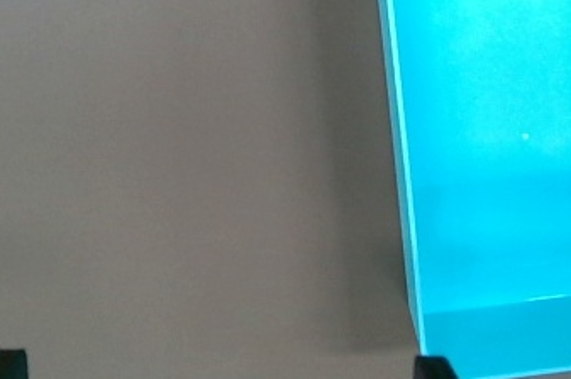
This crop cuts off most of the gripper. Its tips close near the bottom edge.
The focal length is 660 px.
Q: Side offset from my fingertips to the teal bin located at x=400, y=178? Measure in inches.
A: right by 4.7
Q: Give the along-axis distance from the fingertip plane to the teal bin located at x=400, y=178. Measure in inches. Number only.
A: 14.3
